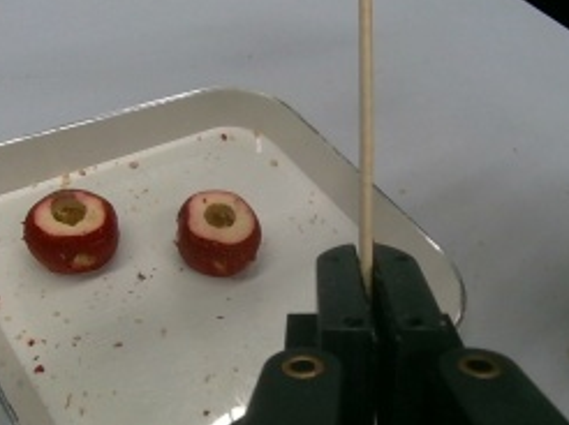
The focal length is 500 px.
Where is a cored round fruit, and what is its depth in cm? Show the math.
Position in the image: (70, 222)
Edges: (71, 190), (71, 273)
Size in the image = 273 - 190 = 83 px
Real size ≈ 2.8 cm
Distance from the camera = focal length * real size / size in the image = 500 * 2.8 / 83 = 16.9 cm
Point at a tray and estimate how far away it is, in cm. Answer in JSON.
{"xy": [121, 349], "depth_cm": 15.8}
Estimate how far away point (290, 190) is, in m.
0.219
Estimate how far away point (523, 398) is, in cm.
6.2
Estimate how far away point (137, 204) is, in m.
0.195
